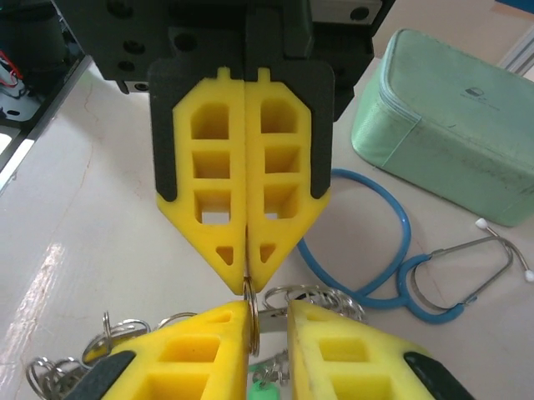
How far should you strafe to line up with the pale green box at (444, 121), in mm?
194 mm right
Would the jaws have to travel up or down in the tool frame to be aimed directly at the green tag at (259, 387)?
down
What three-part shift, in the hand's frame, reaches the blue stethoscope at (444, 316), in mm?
167 mm right, 166 mm down, 159 mm forward
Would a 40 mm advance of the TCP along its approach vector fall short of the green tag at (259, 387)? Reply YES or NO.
YES
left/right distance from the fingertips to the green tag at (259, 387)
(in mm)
7 mm left
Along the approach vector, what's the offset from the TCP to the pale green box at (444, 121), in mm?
295 mm
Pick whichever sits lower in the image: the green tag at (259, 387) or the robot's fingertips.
the green tag at (259, 387)
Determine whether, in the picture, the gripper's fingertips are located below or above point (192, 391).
above
